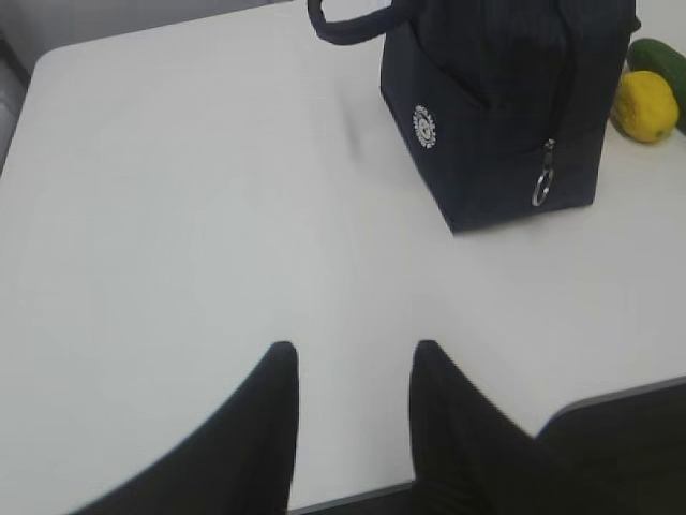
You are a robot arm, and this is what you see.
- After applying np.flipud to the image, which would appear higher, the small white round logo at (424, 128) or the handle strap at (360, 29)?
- the small white round logo
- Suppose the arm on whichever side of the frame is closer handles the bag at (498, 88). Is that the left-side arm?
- no
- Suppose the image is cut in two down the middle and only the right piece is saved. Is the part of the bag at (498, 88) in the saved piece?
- yes
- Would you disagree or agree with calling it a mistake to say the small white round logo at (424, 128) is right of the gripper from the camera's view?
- disagree
